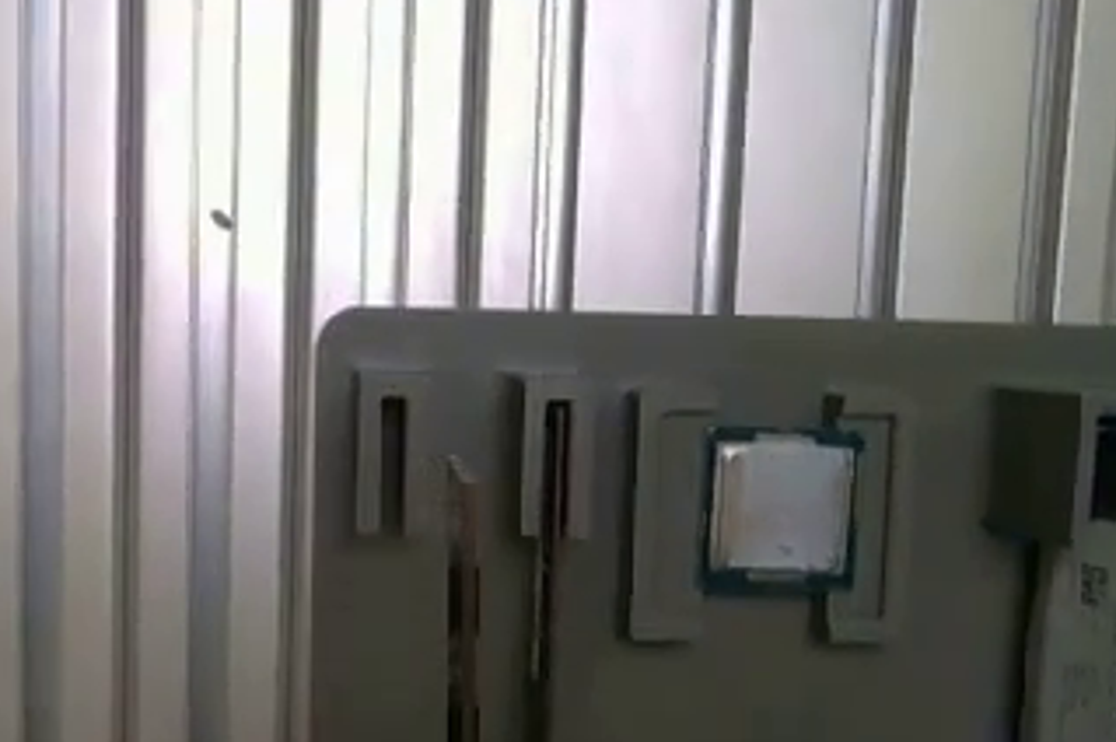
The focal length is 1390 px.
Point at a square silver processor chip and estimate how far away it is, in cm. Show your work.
Position in the image: (778, 481)
Endpoints: (781, 432), (781, 582)
Apparent span = 582 - 432 = 150 px
Actual span ≈ 3.5 cm
Depth = focal length · actual span / apparent span = 1390 · 3.5 / 150 = 32.4 cm
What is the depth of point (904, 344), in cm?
32.3
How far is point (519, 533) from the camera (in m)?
0.321
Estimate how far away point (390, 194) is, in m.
0.322
